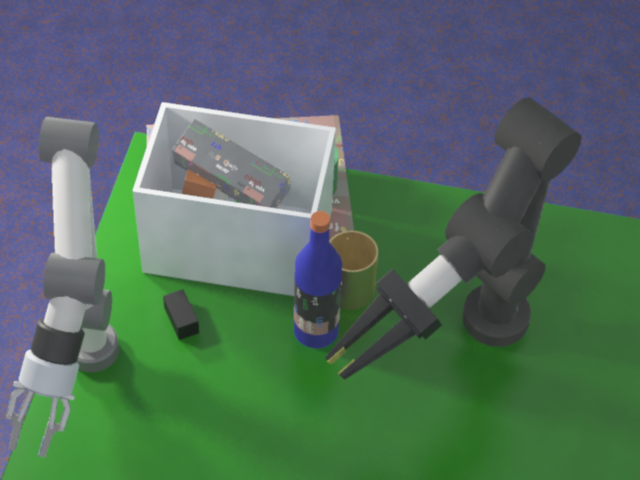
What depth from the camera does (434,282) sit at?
7.065 feet

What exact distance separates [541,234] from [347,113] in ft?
4.883

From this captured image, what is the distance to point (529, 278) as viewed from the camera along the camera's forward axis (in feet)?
7.806

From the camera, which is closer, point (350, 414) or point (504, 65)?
point (350, 414)

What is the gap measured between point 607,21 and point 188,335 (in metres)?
2.253

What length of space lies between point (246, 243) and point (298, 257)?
13.7cm

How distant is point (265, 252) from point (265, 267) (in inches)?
1.64

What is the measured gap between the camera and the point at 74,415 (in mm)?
2394

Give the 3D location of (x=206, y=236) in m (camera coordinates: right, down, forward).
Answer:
(-0.189, -0.006, 2.459)

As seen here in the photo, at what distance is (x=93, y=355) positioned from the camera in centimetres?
242.4

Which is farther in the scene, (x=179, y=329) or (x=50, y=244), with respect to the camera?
(x=50, y=244)

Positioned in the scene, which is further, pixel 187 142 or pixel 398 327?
pixel 187 142

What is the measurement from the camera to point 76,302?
204.8 cm

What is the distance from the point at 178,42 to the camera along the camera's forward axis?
421.6 cm

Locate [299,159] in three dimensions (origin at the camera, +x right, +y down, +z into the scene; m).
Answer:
(-0.036, -0.139, 2.561)

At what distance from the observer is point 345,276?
97.01 inches

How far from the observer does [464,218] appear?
2.153 metres

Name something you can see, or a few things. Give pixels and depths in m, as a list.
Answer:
- mug (356,258): 2.559 m
- bottle (317,287): 2.349 m
